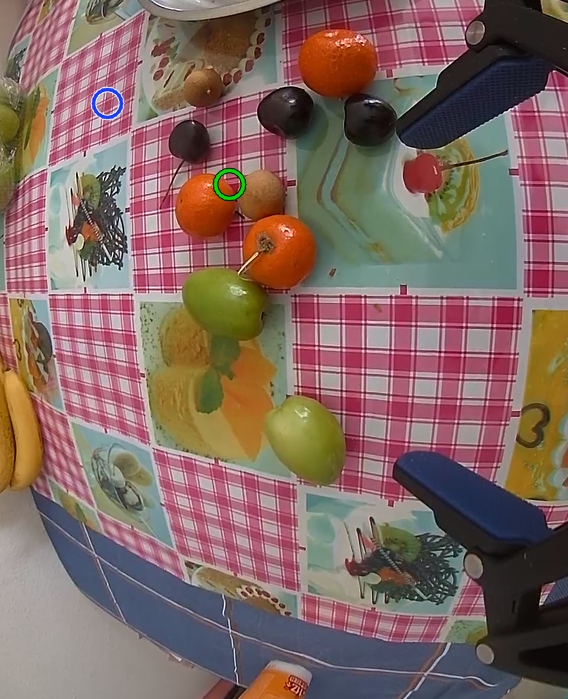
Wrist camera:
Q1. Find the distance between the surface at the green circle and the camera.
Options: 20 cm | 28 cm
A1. 20 cm

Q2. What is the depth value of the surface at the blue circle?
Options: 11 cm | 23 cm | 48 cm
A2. 23 cm

